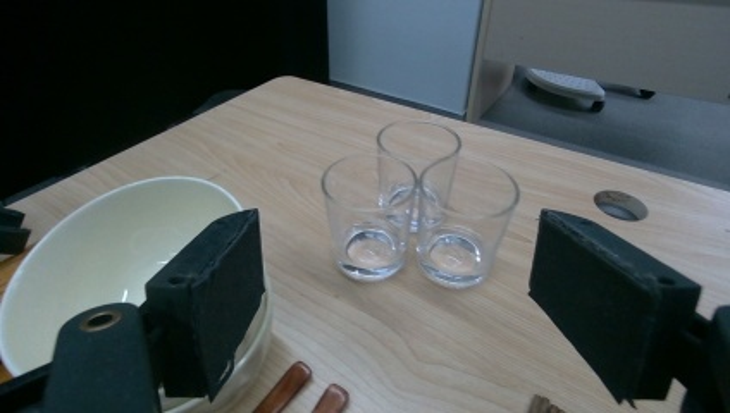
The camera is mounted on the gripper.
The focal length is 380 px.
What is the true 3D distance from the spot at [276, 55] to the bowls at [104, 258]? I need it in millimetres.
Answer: 1525 millimetres.
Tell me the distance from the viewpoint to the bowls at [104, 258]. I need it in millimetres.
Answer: 226 millimetres.
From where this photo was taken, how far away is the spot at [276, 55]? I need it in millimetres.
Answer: 1579 millimetres.
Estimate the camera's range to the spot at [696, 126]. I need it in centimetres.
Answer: 161.3 centimetres.
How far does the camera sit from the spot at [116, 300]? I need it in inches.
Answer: 9.2 inches.
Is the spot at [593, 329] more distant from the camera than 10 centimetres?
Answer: Nope.
